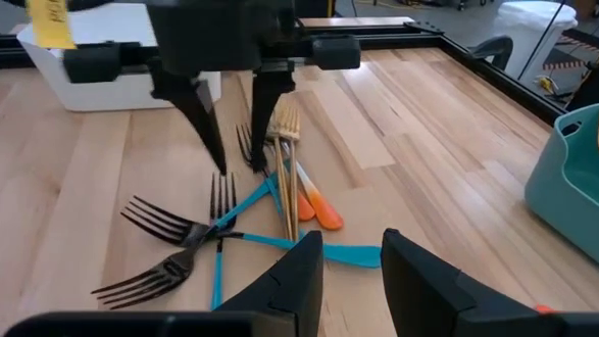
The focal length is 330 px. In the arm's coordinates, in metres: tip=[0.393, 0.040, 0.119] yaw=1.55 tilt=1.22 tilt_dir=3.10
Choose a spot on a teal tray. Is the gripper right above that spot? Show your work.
Teal tray: at (586, 200)
Going straight down, the gripper lands: below the image
Gap right in the image ≈ 0.199 m
Gap up in the image ≈ 0.117 m
Image right, in the arm's axes = (cos(yaw), sin(yaw)) = (cos(1.55), sin(1.55)) = (0.021, 1.000)
Image up, in the arm's axes = (-sin(yaw), cos(yaw)) = (-1.000, 0.021)
Move = gap right × image right + gap up × image up = 0.199 × (0.021, 1.000) + 0.117 × (-1.000, 0.021) = (-0.113, 0.201) m
Target = tip + move = (0.393, 0.040) + (-0.113, 0.201) = (0.280, 0.241) m
Distance to move = √((-0.113)² + 0.201²) = 0.231 m
Lined up (within 0.02 m)? 0.231 ≥ 0.02, so no
